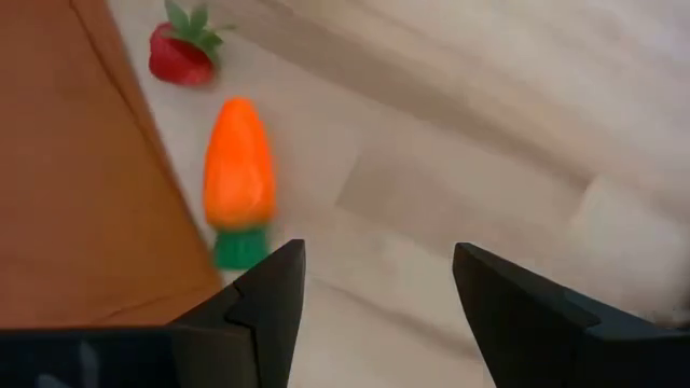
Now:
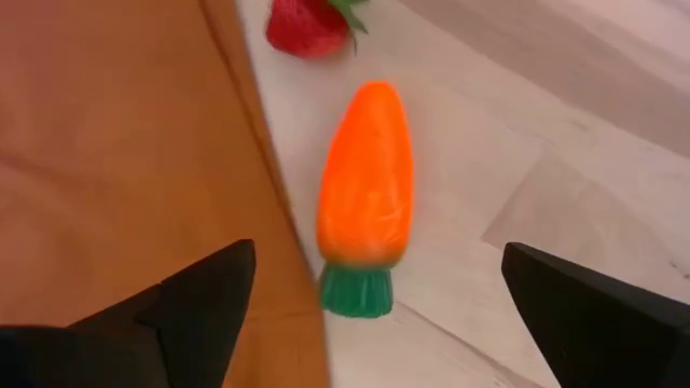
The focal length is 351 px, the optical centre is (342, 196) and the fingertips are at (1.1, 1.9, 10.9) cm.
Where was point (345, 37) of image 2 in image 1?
[210, 70]
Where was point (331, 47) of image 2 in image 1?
[201, 78]
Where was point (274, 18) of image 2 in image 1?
[153, 58]
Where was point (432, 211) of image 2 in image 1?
[296, 190]
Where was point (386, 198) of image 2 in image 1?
[249, 177]
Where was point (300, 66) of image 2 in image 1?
[179, 92]
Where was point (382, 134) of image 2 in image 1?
[241, 133]
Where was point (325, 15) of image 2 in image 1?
[192, 55]
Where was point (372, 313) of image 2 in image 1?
[250, 263]
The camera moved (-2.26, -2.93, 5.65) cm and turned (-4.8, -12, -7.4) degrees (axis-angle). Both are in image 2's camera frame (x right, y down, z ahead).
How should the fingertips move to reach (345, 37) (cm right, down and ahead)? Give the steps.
Same point in image 1: (210, 70)
Lens distortion: small
Corrected for the turn = (210, 70) rotated by (4.8, 12, 7.4) degrees = (304, 32)
Disparity in x = 304 - 345 = -41 px
Pixels from centre = 304 - 342 = -38 px
Depth = (focal length * move right - pixels from centre * move ahead) / disparity = (351 * (-2.26) - (-38) * 5.65) / (-41) = (-793.26 - (-214.7)) / (-41) = -578.56 / (-41) = 14.1 cm
Right of the camera = (x - centre x) * depth / focal length = (345 - 342) * 14.1 / 351 = 0.1 cm
Down from the camera = (y - centre y) * depth / focal length = (37 - 196) * 14.1 / 351 = -6.4 cm
From the fingertips = (right, down, depth) - fingertips = (0.1, -6.4, 14.1) - (1.1, 1.9, 10.9) = (-1.0, -8.3, 3.2) cm
Is that point where the fingertips would close? no
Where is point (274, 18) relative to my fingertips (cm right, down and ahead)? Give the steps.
Same point in image 1: (153, 58)
Lens distortion: small, but there's too little parallax to triangulate reliably
Estimated depth ~ 13.1 cm
Right of the camera = (x - centre x) * depth / focal length = (274 - 342) * 13.1 / 351 = -2.5 cm
Down from the camera = (y - centre y) * depth / focal length = (18 - 196) * 13.1 / 351 = -6.6 cm
From the fingertips = (right, down, depth) - fingertips = (-2.5, -6.6, 13.1) - (1.1, 1.9, 10.9) = (-3.6, -8.5, 2.2) cm
Is that point where the fingertips would close? no
